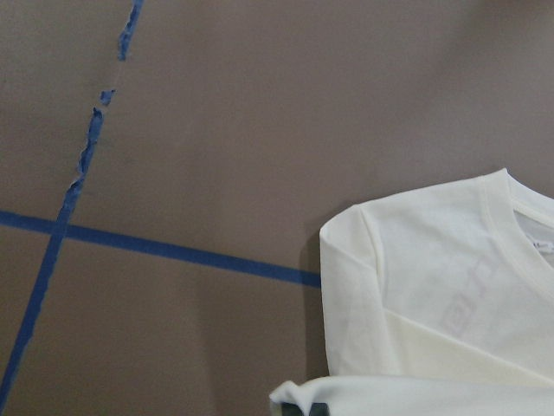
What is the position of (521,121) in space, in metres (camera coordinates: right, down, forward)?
(0.210, -0.076, 0.346)

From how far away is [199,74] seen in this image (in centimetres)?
33.1

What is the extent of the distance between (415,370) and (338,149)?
0.17 m

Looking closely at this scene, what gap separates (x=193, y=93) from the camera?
32.7 cm

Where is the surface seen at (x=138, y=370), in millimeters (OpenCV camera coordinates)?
(-93, 108, 272)

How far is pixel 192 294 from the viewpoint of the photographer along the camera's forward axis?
287 millimetres

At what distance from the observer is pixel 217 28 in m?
0.34

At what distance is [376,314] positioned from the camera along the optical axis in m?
0.29

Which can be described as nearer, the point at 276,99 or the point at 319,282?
the point at 319,282

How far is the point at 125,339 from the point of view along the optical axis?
27.6 cm

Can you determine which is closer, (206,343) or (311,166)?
(206,343)

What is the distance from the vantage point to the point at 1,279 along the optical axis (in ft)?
0.92

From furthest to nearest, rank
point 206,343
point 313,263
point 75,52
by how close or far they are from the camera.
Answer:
point 75,52, point 313,263, point 206,343

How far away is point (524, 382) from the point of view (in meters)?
0.29

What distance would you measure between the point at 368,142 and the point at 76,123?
0.23 m

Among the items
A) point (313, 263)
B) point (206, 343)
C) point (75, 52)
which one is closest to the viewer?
point (206, 343)

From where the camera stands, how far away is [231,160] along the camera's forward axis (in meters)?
0.32

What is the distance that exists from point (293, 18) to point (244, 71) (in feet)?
0.23

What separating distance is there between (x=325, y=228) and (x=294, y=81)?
128mm

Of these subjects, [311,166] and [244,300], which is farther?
[311,166]

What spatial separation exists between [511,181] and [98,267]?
0.33m

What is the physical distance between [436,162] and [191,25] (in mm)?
235

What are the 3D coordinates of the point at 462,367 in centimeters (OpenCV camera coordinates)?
(13.2, 11.2, 28.7)
